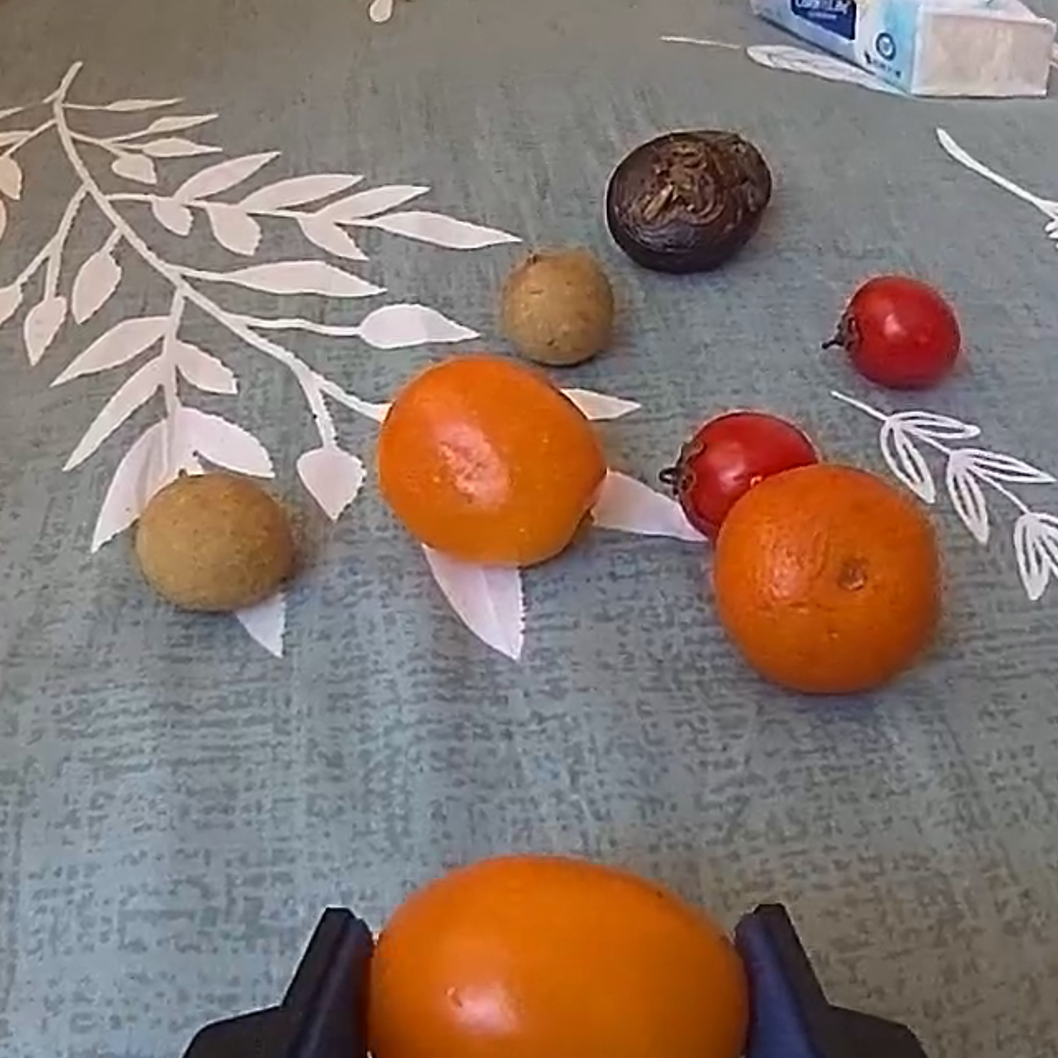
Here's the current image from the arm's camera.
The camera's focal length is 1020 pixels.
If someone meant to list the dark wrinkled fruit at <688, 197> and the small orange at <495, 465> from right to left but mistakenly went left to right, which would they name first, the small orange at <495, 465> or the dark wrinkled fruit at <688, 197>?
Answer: the small orange
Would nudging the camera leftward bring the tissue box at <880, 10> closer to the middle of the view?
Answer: no
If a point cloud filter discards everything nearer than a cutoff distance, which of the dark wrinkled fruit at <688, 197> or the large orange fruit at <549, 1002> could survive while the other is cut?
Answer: the dark wrinkled fruit
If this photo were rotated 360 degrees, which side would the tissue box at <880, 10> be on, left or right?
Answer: right
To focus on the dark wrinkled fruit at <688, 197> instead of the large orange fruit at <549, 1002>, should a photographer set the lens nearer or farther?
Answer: farther
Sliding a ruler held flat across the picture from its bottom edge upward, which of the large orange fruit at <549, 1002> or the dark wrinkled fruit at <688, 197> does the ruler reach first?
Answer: the large orange fruit
